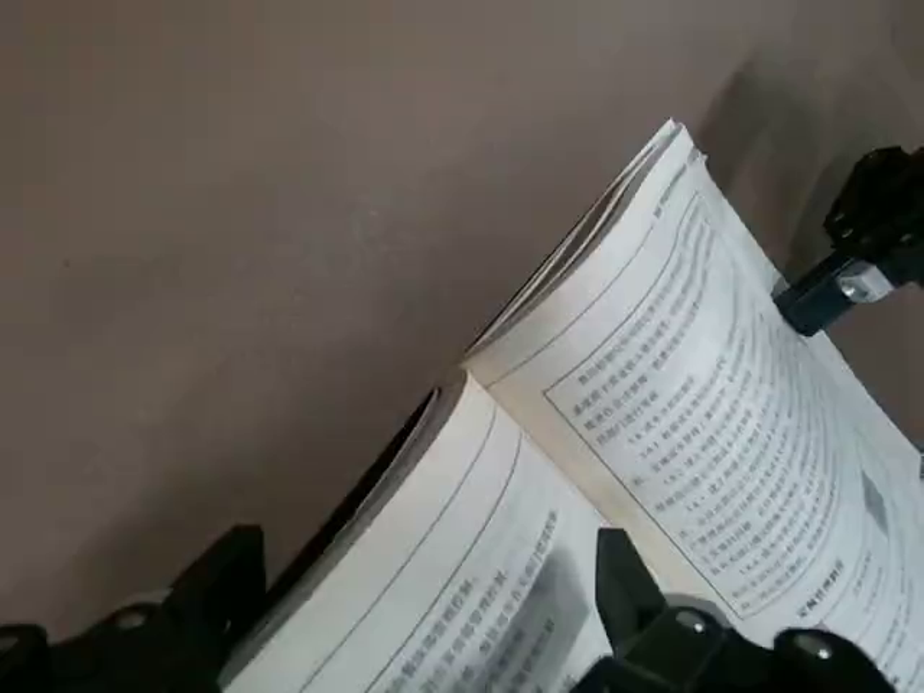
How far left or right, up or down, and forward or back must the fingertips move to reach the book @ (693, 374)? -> 8.6cm to the right, 3.9cm up, 4.2cm forward
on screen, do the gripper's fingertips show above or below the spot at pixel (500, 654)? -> above
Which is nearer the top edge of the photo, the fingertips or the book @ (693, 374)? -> the book @ (693, 374)
